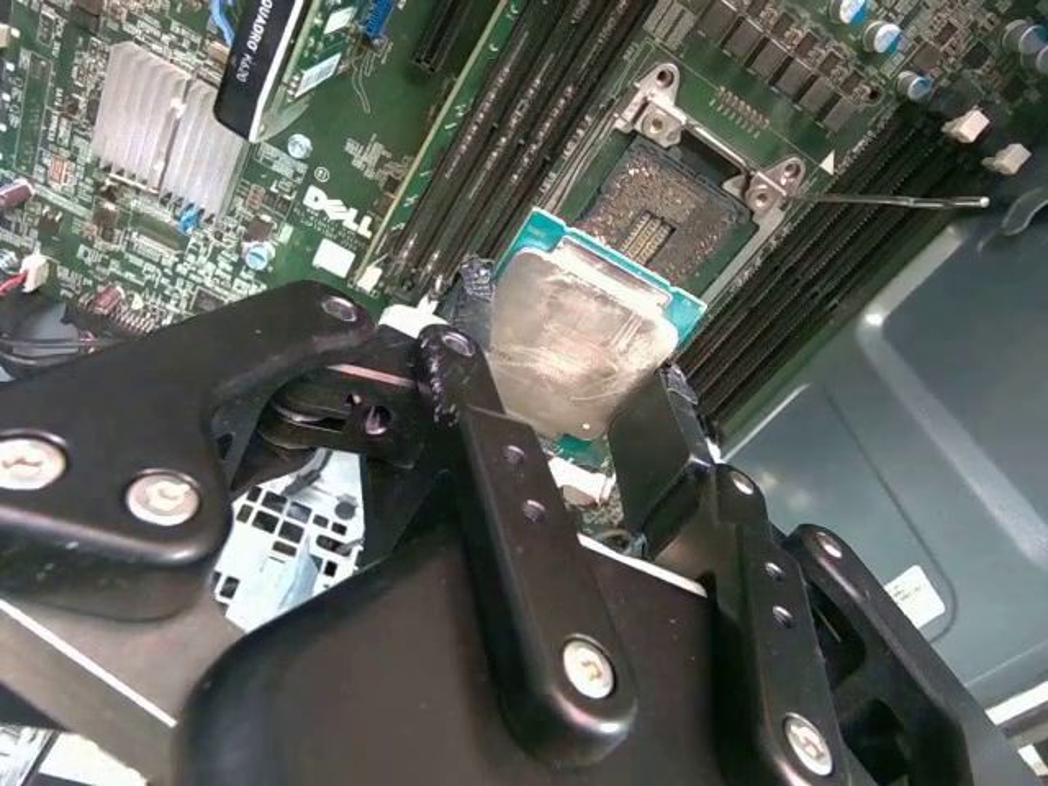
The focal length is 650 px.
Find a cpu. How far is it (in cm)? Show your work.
Location: (590, 320)
Opposite edges: (494, 290), (641, 379)
Apparent size = sqrt((641 - 494)^2 + (379 - 290)^2) = 172 px
Physical size ≈ 4.0 cm
Distance = focal length * physical size / apparent size = 650 * 4.0 / 172 = 15.1 cm
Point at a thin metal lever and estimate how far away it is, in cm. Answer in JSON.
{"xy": [901, 200], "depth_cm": 22.7}
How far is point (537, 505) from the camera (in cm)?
8.0
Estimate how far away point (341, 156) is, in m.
0.224
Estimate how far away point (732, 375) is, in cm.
27.2
